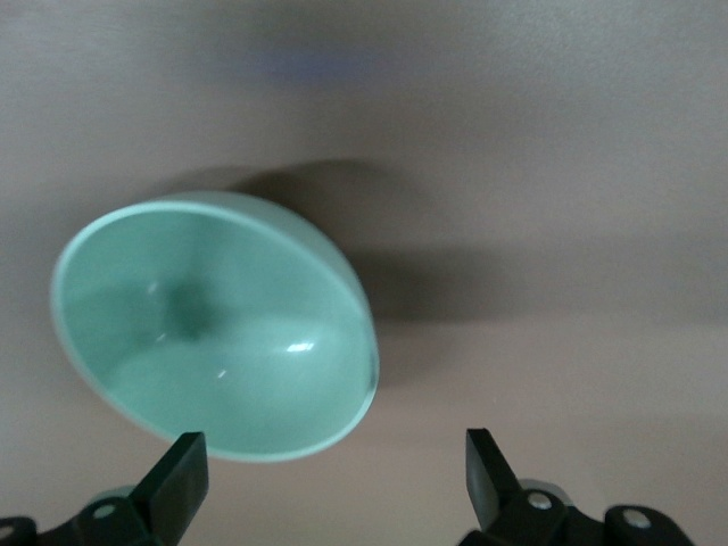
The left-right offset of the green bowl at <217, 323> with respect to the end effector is 6.7cm left.
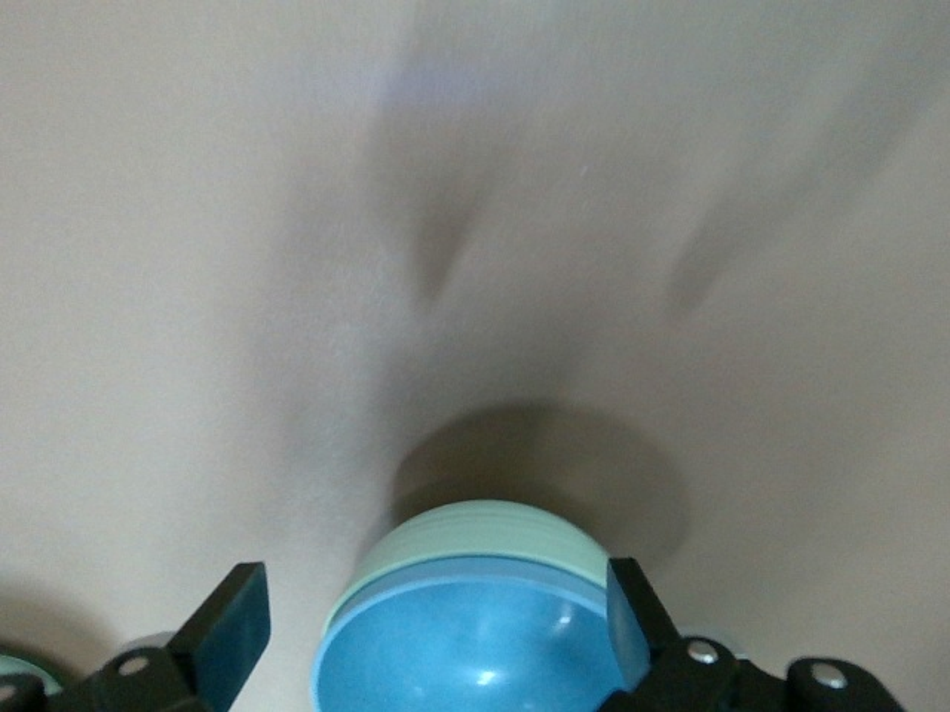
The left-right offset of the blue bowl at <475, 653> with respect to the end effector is 1.0cm right.
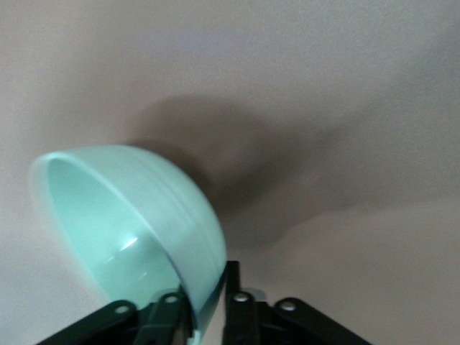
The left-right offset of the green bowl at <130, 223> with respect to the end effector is 6.4cm left.
